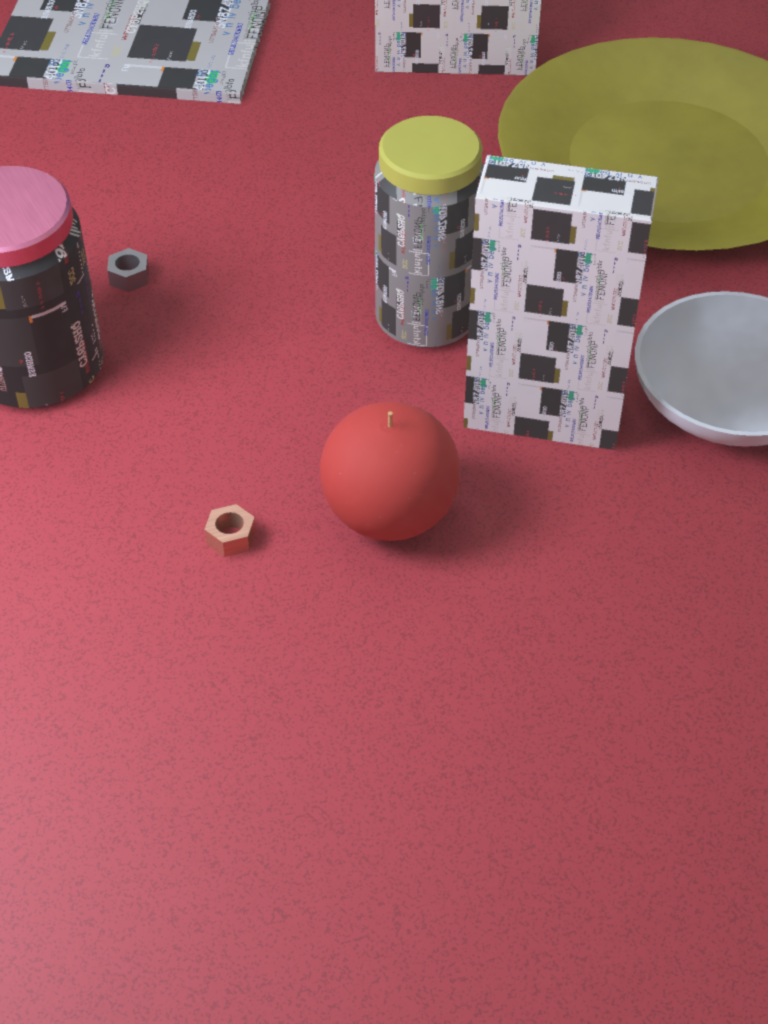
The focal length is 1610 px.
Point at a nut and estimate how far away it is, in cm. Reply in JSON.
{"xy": [131, 264], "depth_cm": 109.3}
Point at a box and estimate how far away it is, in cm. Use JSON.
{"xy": [554, 298], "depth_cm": 90.6}
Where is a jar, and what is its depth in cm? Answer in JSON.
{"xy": [425, 229], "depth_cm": 96.6}
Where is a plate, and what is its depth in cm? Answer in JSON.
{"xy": [657, 130], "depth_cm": 119.3}
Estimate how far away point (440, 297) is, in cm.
100.8
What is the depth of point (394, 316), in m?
1.029
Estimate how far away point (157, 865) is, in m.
0.804
